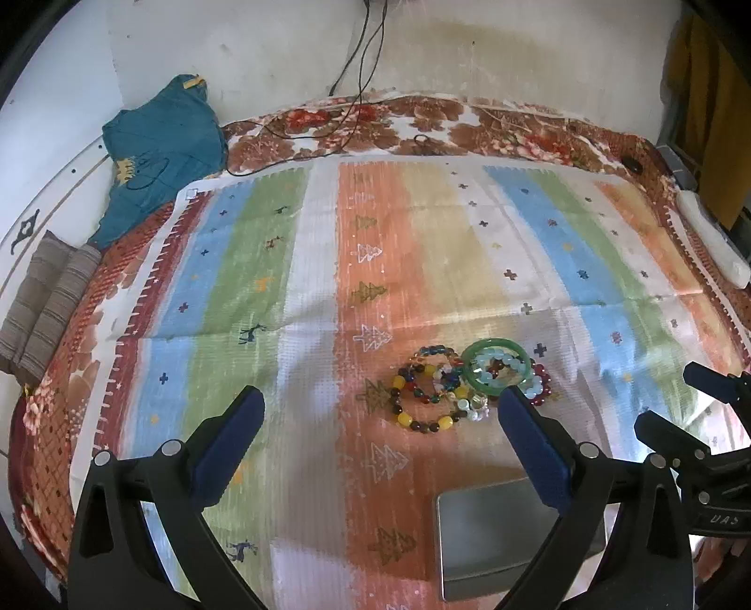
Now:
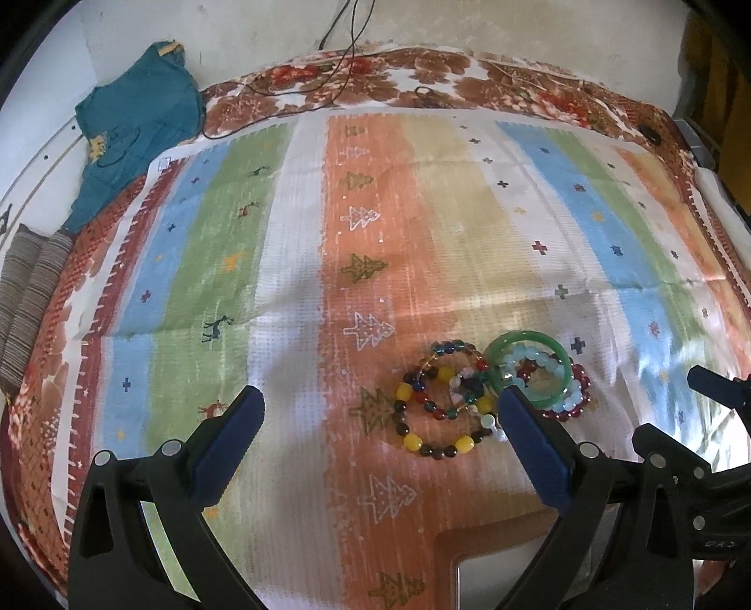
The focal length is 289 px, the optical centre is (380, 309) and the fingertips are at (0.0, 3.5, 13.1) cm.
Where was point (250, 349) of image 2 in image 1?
[280, 349]
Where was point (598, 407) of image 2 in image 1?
[559, 399]
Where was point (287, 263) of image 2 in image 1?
[309, 286]
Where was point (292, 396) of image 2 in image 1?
[312, 384]
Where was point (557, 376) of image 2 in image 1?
[519, 372]
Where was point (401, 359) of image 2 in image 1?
[396, 359]
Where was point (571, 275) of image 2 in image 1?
[536, 295]
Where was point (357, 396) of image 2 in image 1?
[363, 385]
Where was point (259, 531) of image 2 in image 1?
[280, 491]
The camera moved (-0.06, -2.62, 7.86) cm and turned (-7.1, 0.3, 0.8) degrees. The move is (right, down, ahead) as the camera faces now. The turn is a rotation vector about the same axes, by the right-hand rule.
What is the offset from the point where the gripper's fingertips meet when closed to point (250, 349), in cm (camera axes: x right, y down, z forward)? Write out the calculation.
Match in image 1: (280, 349)
Lens distortion: small
With the camera's turn undone = (280, 349) rotated by (7.1, -0.3, -0.8) degrees = (280, 314)
Disparity in y = 314 - 349 = -35 px
Pixels from centre = 314 - 309 = 5 px
Depth = (focal length * move down - pixels from centre * move ahead) / disparity = (289 * (-2.62) - 5 * 7.86) / (-35) = (-757.18 - 39.3) / (-35) = -796.48 / (-35) = 22.8 cm
Right of the camera ≈ -11.1 cm
Down from the camera ≈ 3.4 cm
From the fingertips = (right, down, depth) - fingertips = (-11.1, 3.4, 22.8) - (0.0, 3.5, 13.1) = (-11.1, -0.1, 9.7) cm
Would the fingertips close on that exact spot? no
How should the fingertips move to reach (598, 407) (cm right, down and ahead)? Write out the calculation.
Match in image 1: (559, 399)
Lens distortion: too large to triangulate
Depth by eye ≈ 19.7 cm
Right of the camera ≈ 19.8 cm
Down from the camera ≈ 8.9 cm
From the fingertips = (right, down, depth) - fingertips = (19.8, 8.9, 19.7) - (0.0, 3.5, 13.1) = (19.8, 5.4, 6.6) cm
Would the fingertips close on that exact spot? no
